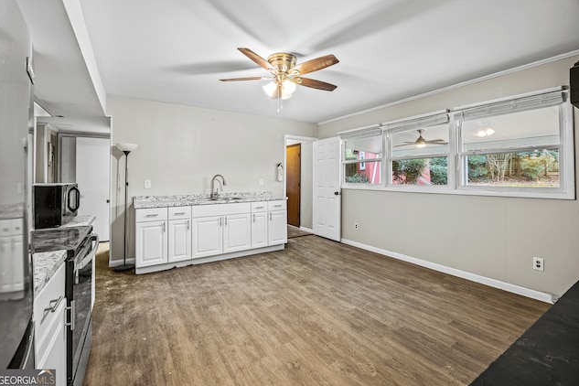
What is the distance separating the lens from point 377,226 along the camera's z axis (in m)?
4.36

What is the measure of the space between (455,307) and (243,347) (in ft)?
6.46

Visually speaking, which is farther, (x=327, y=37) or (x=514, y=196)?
(x=514, y=196)

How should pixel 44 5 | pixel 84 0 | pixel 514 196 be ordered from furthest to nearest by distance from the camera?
pixel 514 196 > pixel 84 0 > pixel 44 5

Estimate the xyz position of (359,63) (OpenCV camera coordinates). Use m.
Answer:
(0.70, -1.31, 2.74)

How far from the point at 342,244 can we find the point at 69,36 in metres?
4.40

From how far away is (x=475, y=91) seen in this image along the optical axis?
3.17m

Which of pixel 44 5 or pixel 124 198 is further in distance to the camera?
pixel 124 198

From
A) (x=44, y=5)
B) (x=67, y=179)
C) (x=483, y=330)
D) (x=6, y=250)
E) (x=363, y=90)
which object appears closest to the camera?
(x=6, y=250)

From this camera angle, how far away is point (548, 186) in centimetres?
270

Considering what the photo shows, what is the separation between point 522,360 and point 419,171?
3675mm

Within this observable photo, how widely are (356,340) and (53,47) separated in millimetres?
2961

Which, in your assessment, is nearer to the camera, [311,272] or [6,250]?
[6,250]

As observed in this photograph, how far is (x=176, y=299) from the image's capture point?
2716mm

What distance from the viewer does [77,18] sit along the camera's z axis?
1750mm

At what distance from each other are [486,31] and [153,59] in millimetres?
2962

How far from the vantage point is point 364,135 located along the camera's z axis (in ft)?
14.9

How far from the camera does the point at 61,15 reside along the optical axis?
58.7 inches

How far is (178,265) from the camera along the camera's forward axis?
3688mm

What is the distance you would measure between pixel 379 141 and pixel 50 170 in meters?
5.33

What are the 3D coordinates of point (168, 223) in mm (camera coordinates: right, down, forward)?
(-1589, 404, 3554)

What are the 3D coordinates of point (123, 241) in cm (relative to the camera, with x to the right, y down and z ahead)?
(-233, 67, 379)

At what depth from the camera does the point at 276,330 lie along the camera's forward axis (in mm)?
2160
